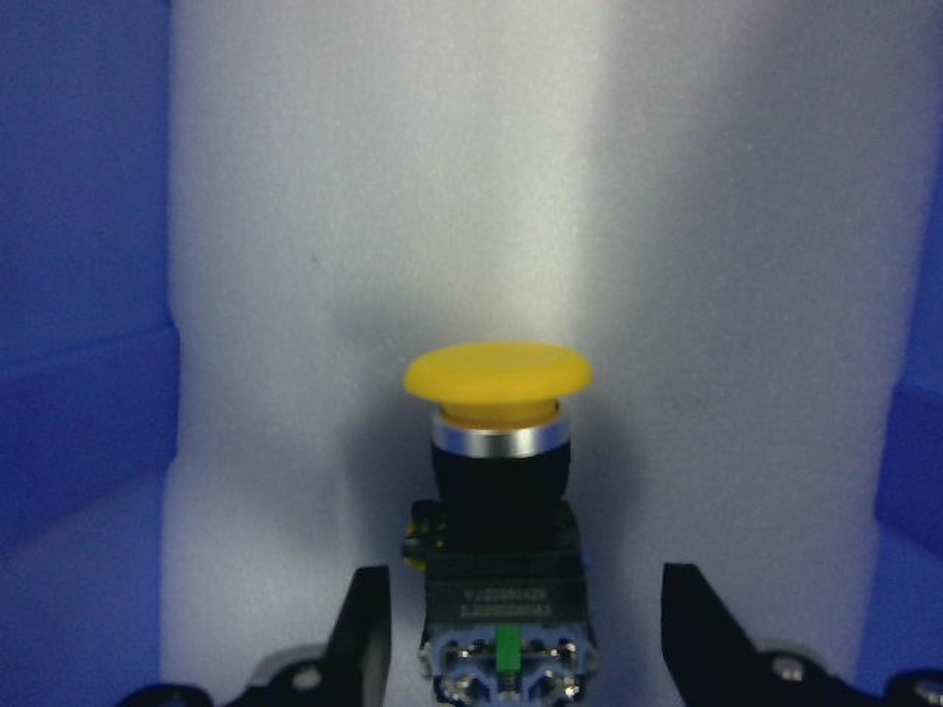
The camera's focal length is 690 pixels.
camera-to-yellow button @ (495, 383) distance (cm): 14
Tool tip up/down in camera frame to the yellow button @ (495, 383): up
